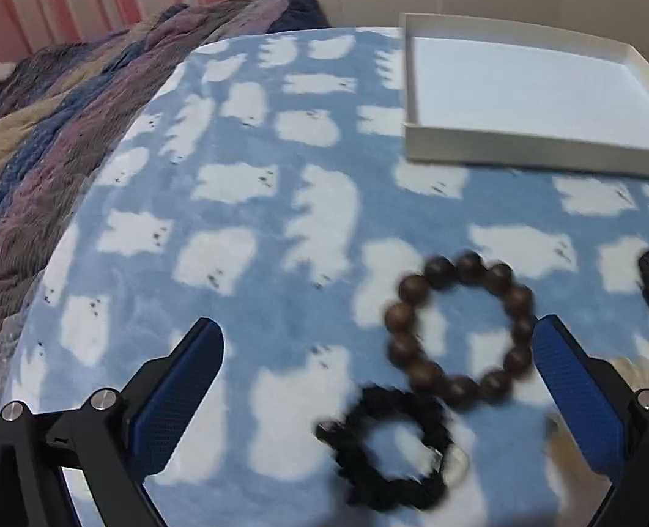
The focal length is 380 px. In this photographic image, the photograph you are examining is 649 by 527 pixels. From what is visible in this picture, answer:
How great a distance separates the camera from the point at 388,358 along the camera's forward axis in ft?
0.667

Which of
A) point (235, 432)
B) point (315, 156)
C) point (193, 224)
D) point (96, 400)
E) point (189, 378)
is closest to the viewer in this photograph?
point (96, 400)

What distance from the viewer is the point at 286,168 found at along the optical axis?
11.55 inches

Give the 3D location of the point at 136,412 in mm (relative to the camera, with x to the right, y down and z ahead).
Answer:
(-43, 34, 72)

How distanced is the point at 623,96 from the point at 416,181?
12.17 inches

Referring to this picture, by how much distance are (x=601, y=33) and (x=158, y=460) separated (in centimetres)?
144.3

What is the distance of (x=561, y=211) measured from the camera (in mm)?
240

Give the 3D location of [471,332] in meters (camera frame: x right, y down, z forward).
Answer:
(0.084, 0.042, 0.206)

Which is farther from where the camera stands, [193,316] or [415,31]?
[415,31]

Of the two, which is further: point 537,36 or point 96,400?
point 537,36

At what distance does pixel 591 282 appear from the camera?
0.678 ft

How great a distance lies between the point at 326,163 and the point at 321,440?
20.3cm

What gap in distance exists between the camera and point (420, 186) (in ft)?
0.887

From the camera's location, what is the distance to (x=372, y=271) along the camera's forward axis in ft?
0.777

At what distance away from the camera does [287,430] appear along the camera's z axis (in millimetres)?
190

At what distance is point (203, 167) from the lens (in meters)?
0.310

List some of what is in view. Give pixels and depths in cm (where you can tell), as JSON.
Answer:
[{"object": "brown wooden bead bracelet", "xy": [461, 329]}, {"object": "black scrunchie", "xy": [388, 447], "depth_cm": 17.8}, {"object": "empty white tray", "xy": [553, 144], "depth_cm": 24.0}]

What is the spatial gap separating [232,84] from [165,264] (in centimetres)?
23.2
